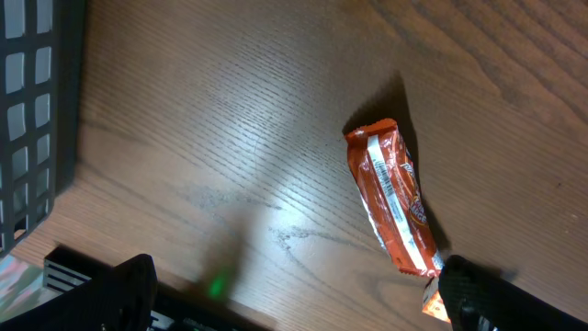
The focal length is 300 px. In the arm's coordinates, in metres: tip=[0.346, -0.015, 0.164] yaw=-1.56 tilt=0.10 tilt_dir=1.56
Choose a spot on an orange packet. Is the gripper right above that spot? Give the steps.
Orange packet: pixel (378, 156)
Where the gripper would land: (317, 115)
Gap right in the picture ≈ 0.050 m
Gap up in the picture ≈ -0.023 m
Picture right, in the arm's axes = (cos(yaw), sin(yaw)) = (cos(-1.56), sin(-1.56)) = (0.011, -1.000)
Picture up, in the arm's axes = (-sin(yaw), cos(yaw)) = (1.000, 0.011)
Move = gap right × picture right + gap up × picture up = 0.050 × (0.011, -1.000) + (-0.023) × (1.000, 0.011) = (-0.022, -0.050) m
Goal = tip + move = (0.346, -0.015) + (-0.022, -0.050) = (0.324, -0.065) m
Distance to move = √((-0.022)² + (-0.050)²) = 0.055 m
Lined up (within 0.02 m)? 0.055 ≥ 0.02, so no
